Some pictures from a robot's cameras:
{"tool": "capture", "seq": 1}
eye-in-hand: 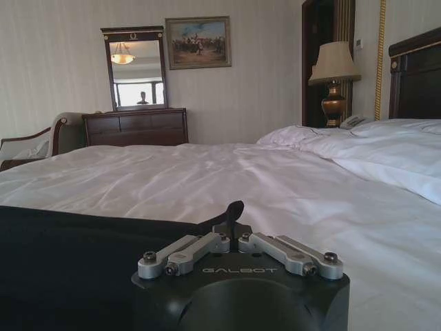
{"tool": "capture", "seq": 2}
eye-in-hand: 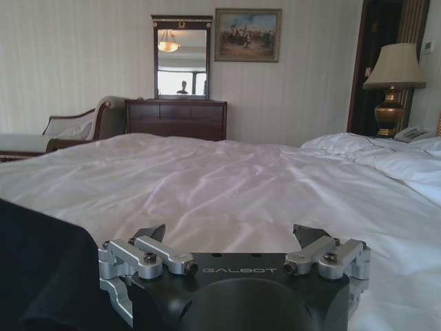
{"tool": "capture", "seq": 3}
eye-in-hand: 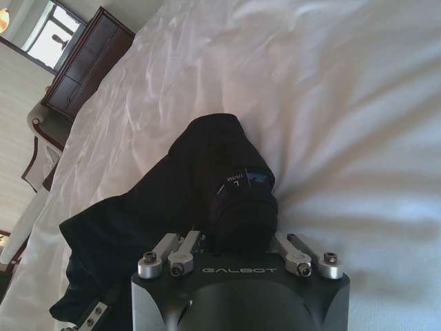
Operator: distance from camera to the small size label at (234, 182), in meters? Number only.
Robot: 0.19
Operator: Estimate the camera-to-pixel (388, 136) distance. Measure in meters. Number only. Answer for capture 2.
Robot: 2.19
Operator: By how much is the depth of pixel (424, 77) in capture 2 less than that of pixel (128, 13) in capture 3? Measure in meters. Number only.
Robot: 1.05
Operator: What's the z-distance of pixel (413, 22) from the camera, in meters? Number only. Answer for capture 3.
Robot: 0.19
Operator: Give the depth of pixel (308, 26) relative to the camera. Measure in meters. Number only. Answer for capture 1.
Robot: 3.37
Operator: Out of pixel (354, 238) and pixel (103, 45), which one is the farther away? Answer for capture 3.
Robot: pixel (103, 45)
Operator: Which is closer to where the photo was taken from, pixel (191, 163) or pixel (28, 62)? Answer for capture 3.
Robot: pixel (191, 163)
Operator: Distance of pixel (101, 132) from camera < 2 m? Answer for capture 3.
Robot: Yes.
